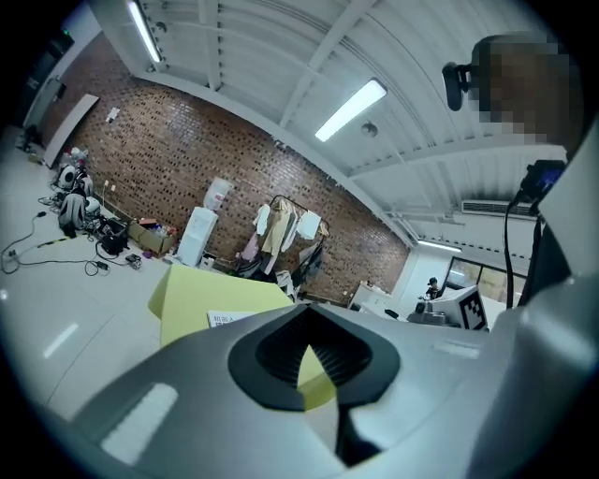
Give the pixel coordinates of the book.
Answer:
(229, 319)

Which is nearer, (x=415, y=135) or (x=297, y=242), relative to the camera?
(x=415, y=135)

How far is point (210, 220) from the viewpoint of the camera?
1738 mm

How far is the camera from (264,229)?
186.6 centimetres

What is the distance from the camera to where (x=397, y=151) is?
1529 mm

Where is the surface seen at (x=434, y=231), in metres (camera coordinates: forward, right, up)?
(3.142, 3.680, 0.156)

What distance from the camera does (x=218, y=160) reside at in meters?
1.898

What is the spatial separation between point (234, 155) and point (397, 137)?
8.046 feet

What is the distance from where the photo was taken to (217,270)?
208.9 centimetres

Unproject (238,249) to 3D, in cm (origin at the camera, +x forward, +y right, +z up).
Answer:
(223.1, -107.9, -20.3)

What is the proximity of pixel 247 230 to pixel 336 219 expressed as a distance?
5.672 ft

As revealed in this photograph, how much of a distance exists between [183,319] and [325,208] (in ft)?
8.766

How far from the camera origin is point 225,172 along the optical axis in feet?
6.472

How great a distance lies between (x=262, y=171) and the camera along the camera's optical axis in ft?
7.182

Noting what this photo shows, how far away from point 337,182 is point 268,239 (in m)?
1.845

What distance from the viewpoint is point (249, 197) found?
2180 mm

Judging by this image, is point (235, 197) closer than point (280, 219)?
No

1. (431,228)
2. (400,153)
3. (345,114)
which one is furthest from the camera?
(431,228)
